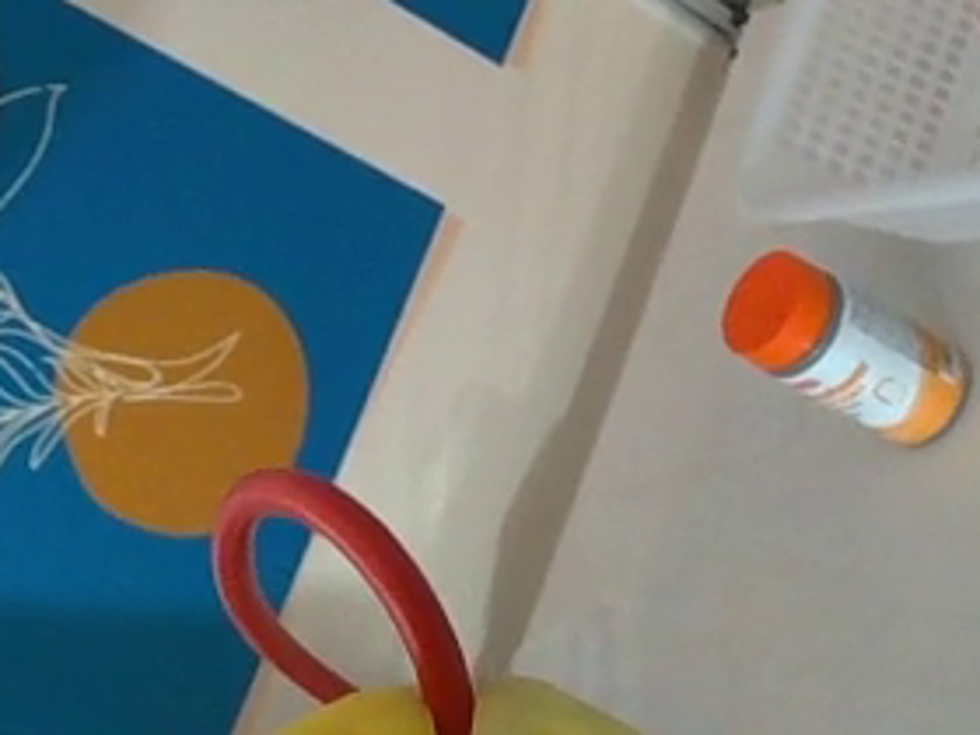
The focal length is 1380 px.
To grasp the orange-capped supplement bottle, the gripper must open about 5 centimeters.
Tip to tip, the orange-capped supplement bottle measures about 12 centimeters.
